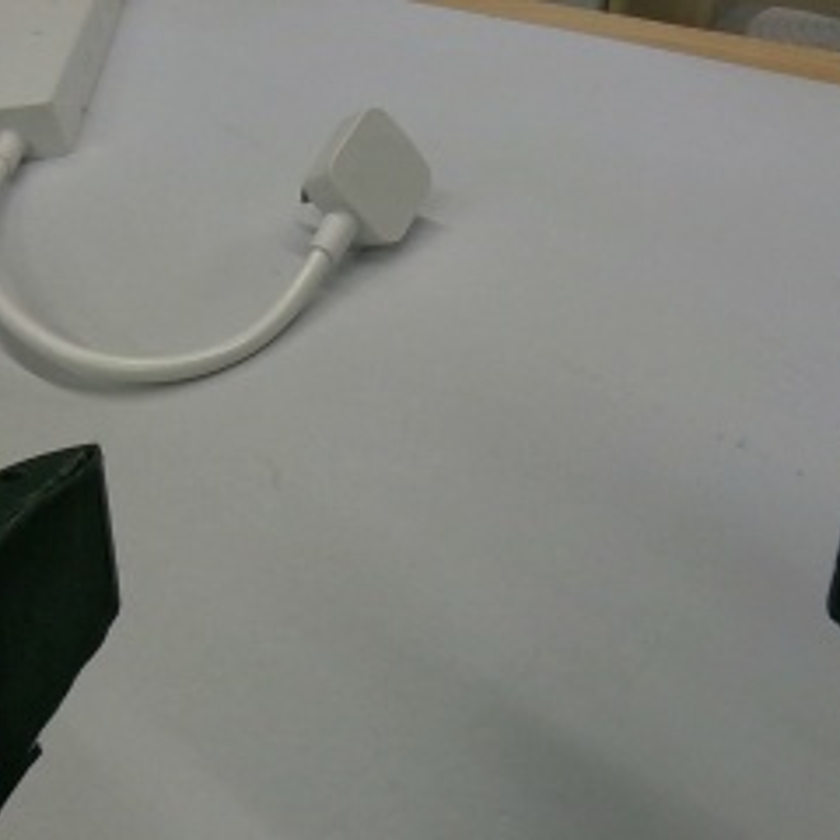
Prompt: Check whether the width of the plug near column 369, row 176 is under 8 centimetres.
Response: Yes

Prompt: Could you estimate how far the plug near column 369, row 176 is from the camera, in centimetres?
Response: 24.5

